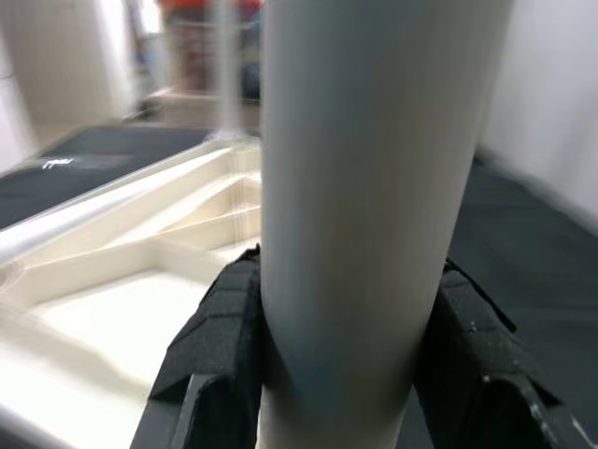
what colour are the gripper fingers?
The gripper fingers are black.

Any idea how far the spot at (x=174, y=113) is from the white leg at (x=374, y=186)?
1053 millimeters

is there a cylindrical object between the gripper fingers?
Yes, there is.

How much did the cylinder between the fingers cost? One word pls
Unknown

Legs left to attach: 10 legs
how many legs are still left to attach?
10 legs

